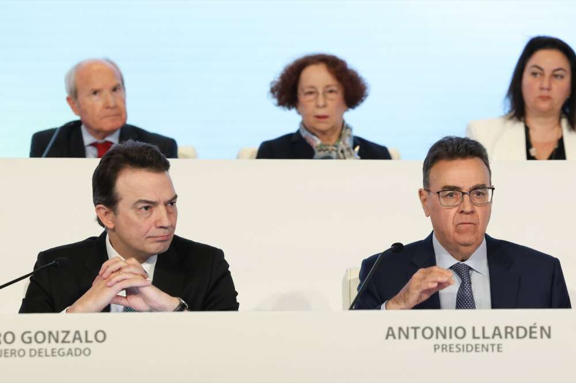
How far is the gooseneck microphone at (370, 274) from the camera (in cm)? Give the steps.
Edge pixels: (401, 243), (347, 309)
Real size parallel to the image plane ≈ 19.7 cm
Apparent size = √((401 - 347)² + (309 - 243)²) = 85 px
Focal length ≈ 1800 px
Distance from the camera = focal length × real size / apparent size = 1800 × 19.7 / 85 = 417.2 cm
